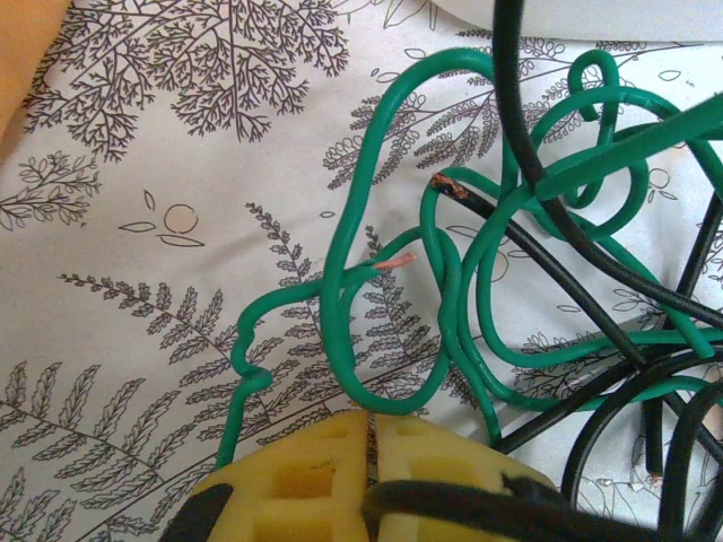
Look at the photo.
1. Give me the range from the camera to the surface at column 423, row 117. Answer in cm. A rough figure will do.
11 cm
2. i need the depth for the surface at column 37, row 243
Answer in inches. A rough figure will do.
4 in
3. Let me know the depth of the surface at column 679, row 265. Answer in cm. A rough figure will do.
11 cm
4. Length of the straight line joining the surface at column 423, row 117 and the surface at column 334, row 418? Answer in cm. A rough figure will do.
7 cm
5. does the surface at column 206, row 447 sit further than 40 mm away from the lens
yep
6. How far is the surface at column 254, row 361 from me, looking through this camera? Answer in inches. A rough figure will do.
4 in
